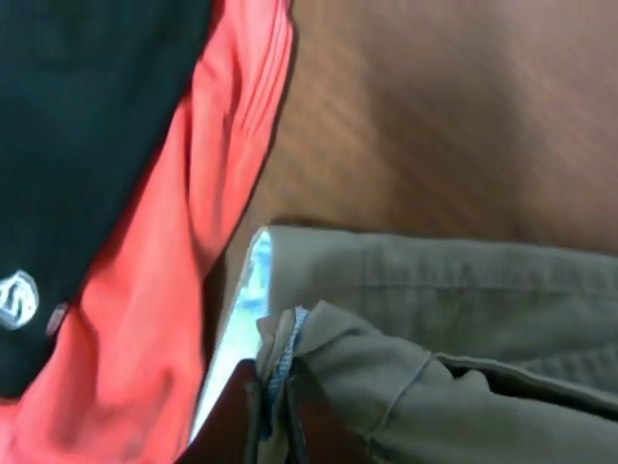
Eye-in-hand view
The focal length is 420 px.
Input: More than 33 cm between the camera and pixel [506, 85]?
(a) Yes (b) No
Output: b
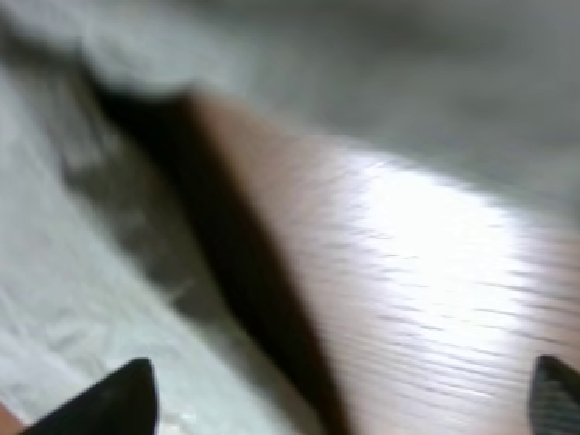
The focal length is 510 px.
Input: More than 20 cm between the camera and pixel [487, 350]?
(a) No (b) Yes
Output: a
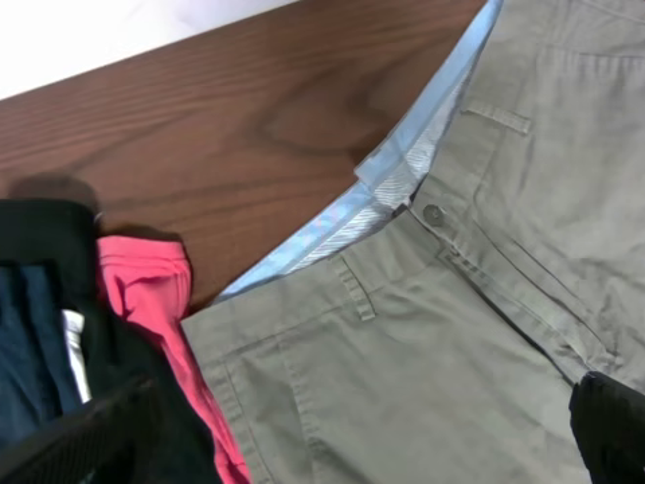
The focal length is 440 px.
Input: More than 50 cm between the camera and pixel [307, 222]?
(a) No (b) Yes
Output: a
